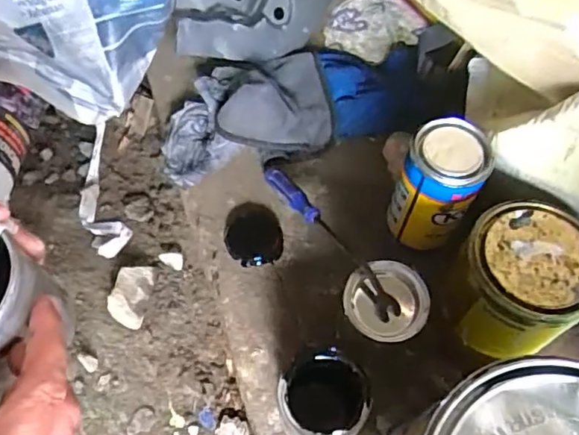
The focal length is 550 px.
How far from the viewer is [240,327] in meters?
0.537

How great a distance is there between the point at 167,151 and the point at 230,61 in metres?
0.133

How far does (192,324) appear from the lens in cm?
59.9

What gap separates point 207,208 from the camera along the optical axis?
0.604m

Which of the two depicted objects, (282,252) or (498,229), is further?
(282,252)

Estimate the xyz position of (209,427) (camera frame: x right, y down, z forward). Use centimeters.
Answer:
(-7.8, 20.6, 54.5)

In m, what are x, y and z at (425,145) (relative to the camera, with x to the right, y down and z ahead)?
(0.118, -0.063, 0.479)

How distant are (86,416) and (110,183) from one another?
0.908 ft

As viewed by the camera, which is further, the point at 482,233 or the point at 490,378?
the point at 482,233

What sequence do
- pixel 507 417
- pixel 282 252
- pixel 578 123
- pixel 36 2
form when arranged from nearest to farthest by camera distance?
pixel 507 417 → pixel 578 123 → pixel 282 252 → pixel 36 2

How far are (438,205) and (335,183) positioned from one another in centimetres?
16.5

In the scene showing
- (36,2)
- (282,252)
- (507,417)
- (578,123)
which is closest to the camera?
(507,417)

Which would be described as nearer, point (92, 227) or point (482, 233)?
point (482, 233)

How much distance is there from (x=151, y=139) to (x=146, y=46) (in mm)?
113

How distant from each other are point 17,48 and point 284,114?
0.967 ft

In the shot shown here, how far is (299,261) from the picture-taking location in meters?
0.563

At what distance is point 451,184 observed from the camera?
0.466m

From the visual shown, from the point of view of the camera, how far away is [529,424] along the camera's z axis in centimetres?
30.0

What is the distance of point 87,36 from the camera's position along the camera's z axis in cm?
63.5

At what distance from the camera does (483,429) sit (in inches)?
11.68

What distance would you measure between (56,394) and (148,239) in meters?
0.404

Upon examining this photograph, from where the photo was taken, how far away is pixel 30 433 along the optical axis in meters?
0.244

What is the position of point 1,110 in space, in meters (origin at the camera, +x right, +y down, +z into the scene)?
(-0.313, -0.116, 0.605)
